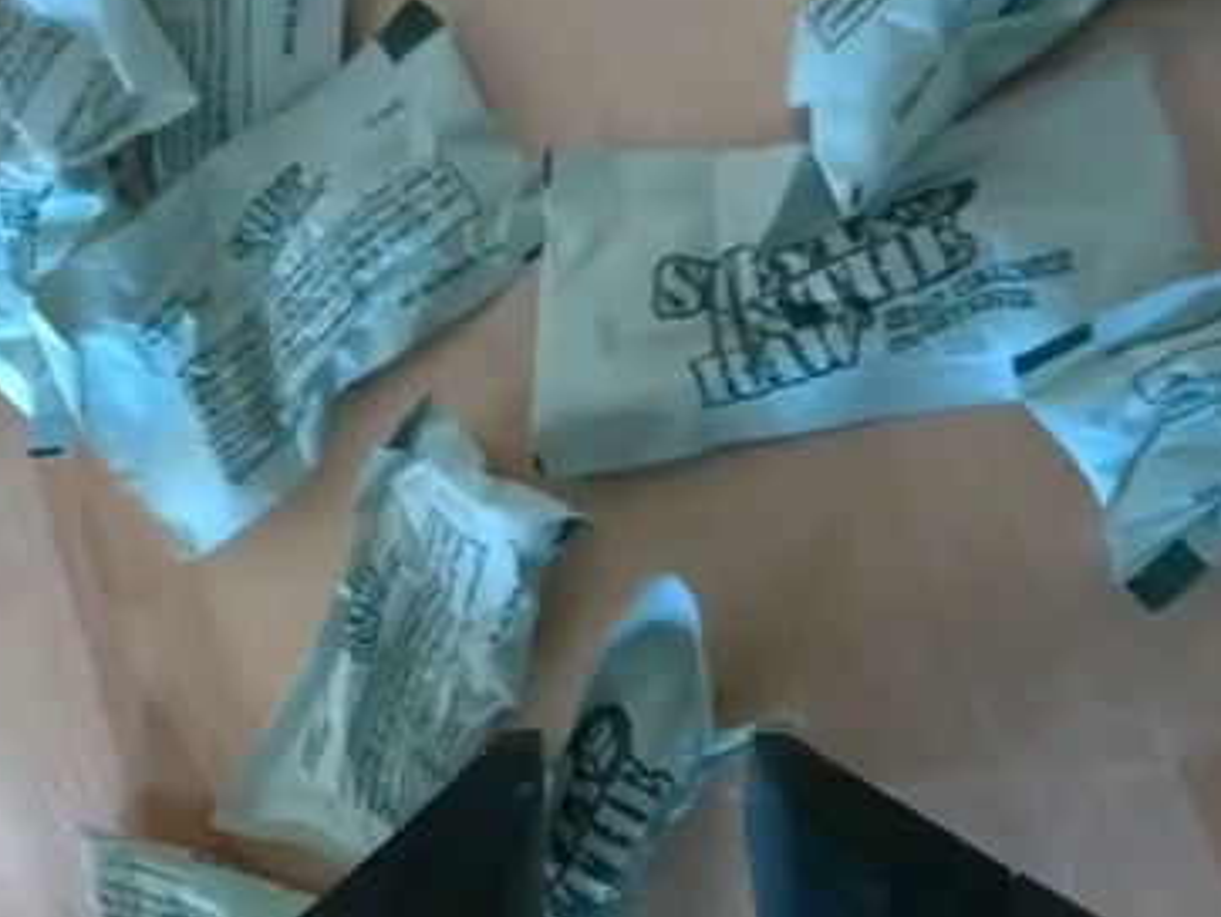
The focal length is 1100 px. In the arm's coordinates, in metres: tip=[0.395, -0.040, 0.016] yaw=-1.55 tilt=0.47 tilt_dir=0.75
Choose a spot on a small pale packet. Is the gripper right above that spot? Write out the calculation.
Small pale packet: pixel (409, 686)
Spot straight below the gripper: (650, 779)
Error right in the picture ≈ -0.026 m
Error up in the picture ≈ 0.009 m
Picture right, in the arm's axes = (cos(yaw), sin(yaw)) = (cos(-1.55), sin(-1.55)) = (0.021, -1.000)
Picture up, in the arm's axes = (-sin(yaw), cos(yaw)) = (1.000, 0.021)
Move = error right × picture right + error up × picture up = -0.026 × (0.021, -1.000) + 0.009 × (1.000, 0.021) = (0.008, 0.026) m
New position = tip + move = (0.395, -0.040) + (0.008, 0.026) = (0.403, -0.014) m
Distance to move = √(0.008² + 0.026²) = 0.027 m
Lined up (within 0.02 m)? 0.027 ≥ 0.02, so no
